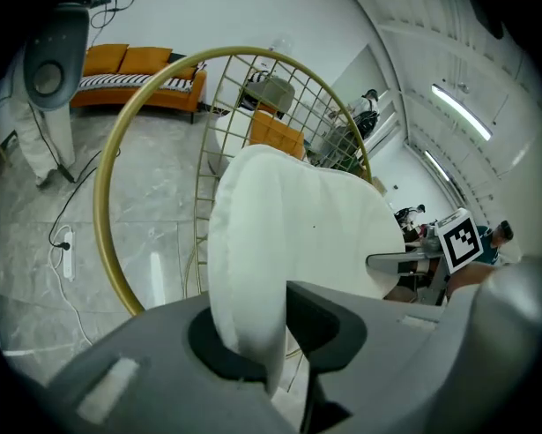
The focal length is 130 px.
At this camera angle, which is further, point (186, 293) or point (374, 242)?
point (186, 293)

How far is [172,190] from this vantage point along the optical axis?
65.0cm

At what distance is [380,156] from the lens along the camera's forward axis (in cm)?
374.4

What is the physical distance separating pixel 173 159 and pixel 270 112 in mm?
945

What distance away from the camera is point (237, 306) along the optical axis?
0.069 meters

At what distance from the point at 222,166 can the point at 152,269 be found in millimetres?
681

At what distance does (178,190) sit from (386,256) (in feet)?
2.996

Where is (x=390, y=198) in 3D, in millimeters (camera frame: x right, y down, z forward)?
(4661, -715, 4126)

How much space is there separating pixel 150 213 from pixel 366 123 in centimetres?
254.4

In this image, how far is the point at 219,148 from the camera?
2.384 ft

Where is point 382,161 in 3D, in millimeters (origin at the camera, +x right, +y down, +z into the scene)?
(4221, -2094, 3943)

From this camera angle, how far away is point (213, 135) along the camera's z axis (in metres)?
0.766

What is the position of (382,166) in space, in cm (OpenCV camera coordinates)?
(437.4, -199.6, 412.0)

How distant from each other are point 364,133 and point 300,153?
1371 millimetres

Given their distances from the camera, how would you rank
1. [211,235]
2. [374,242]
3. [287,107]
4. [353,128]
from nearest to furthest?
[211,235] < [374,242] < [353,128] < [287,107]

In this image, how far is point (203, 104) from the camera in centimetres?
133.2

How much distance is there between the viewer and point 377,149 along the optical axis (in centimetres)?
346.5

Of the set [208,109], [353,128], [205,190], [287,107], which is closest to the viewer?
[353,128]

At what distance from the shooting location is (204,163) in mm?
901

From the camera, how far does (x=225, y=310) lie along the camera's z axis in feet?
0.223

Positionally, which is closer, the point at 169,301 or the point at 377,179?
the point at 169,301

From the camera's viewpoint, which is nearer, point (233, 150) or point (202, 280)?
point (202, 280)

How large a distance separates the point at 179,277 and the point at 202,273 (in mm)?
103
